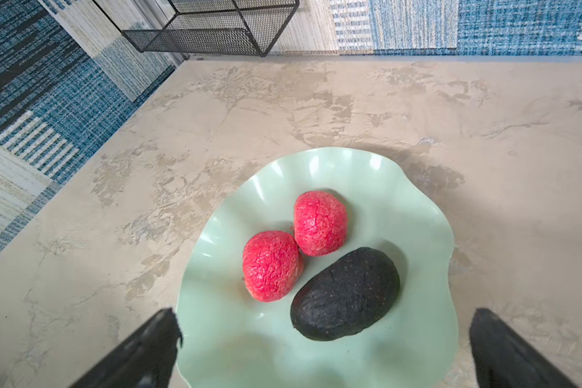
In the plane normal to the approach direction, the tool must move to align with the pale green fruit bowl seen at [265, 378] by five centimetres to the left and seventeen centimetres down.
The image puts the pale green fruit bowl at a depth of twenty-four centimetres.
